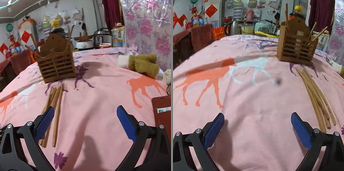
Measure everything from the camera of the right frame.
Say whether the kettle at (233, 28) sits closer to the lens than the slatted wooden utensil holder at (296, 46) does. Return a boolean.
false

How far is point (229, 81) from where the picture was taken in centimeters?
18.5 centimeters

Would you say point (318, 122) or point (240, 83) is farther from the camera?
point (240, 83)

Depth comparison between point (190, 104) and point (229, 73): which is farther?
point (229, 73)

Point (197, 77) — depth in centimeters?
18.5 centimeters

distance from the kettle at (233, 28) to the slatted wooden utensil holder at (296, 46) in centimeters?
88.5 centimeters

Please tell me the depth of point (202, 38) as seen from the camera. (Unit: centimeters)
125.7 centimeters

